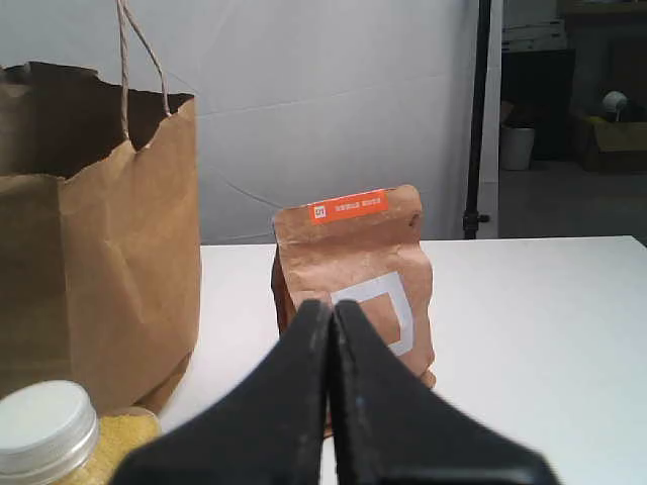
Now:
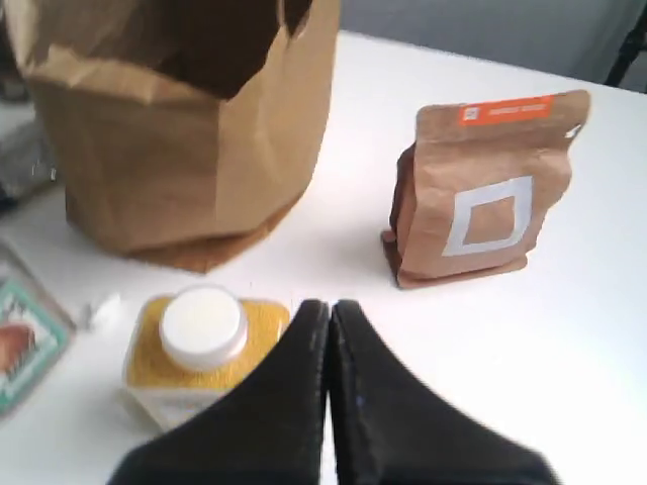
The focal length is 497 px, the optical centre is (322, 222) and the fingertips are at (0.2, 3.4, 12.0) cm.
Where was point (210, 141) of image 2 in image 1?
[54, 239]
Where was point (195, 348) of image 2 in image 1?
[29, 441]
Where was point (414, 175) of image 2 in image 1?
[286, 280]
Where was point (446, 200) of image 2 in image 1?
[323, 301]
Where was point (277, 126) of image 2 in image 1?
[134, 248]
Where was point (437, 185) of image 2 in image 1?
[310, 287]
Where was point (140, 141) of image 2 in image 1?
out of view
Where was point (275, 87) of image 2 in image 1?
[124, 193]
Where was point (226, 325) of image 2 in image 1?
[68, 407]
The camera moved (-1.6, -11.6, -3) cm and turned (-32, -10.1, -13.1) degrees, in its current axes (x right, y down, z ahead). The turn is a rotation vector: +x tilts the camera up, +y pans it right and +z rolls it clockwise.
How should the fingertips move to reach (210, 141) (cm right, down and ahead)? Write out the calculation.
Same point in image 1: (54, 239)
Lens distortion: small
Corrected for the turn = (54, 239) rotated by (32, 10.1, 13.1) degrees = (160, -115)
Parallax in y = -115 − 141 = -256 px
Pixels from centre = -115 − 222 = -337 px
Depth = (focal length × move down − pixels from centre × move ahead) / parallax = (497 × (-11.6) − (-337) × (-3)) / (-256) = (-5765.2 − 1011) / (-256) = -6776.2 / (-256) = 26.5 cm
Right of the camera = (x − centre x) × depth / focal length = (210 − 322) × 26.5 / 497 = -6.0 cm
Down from the camera = (y − centre y) × depth / focal length = (141 − 222) × 26.5 / 497 = -4.3 cm
Offset = (right, down, depth) − fingertips = (-6.0, -4.3, 26.5) − (0.2, 3.4, 12.0) = (-6.2, -7.7, 14.5) cm
Between the fingers? no
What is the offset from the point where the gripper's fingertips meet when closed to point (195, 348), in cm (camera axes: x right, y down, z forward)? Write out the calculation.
Same point in image 1: (29, 441)
Lens distortion: small
Corrected for the turn = (29, 441) rotated by (32, 10.1, 13.1) degrees = (141, 93)
Parallax in y = 93 − 348 = -255 px
Pixels from centre = 93 − 222 = -129 px
Depth = (focal length × move down − pixels from centre × move ahead) / parallax = (497 × (-11.6) − (-129) × (-3)) / (-255) = (-5765.2 − 387) / (-255) = -6152.2 / (-255) = 24.1 cm
Right of the camera = (x − centre x) × depth / focal length = (195 − 322) × 24.1 / 497 = -6.2 cm
Down from the camera = (y − centre y) × depth / focal length = (348 − 222) × 24.1 / 497 = 6.1 cm
Offset = (right, down, depth) − fingertips = (-6.2, 6.1, 24.1) − (0.2, 3.4, 12.0) = (-6.4, 2.7, 12.1) cm
Between the fingers? no
